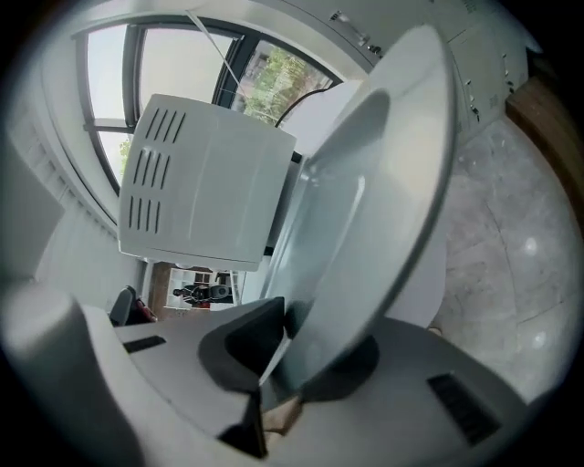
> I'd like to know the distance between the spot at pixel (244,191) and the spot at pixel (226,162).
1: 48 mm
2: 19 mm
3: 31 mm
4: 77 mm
1
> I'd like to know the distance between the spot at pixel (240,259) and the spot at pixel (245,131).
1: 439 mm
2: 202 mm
2
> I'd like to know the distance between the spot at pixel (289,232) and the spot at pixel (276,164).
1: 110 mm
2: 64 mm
1
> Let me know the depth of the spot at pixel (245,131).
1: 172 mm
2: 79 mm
1
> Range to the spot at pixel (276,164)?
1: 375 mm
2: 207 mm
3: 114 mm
2
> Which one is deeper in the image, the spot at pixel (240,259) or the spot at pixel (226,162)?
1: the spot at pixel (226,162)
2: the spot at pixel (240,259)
2
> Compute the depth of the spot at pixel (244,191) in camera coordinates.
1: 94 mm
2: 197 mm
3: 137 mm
2
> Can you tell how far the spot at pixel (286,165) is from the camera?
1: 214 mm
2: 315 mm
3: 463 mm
1
